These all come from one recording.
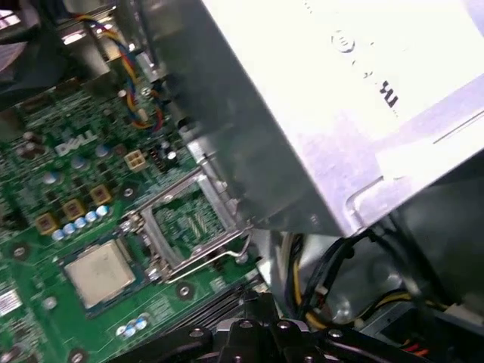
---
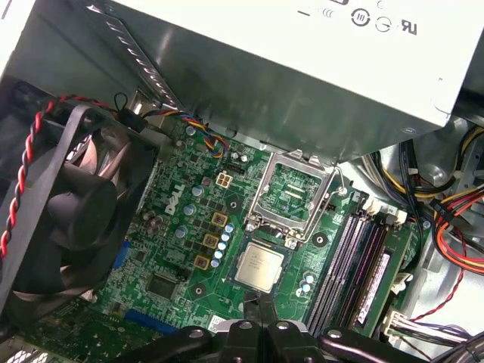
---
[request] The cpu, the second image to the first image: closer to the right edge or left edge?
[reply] Left edge
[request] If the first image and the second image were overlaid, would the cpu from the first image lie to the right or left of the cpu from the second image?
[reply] Left
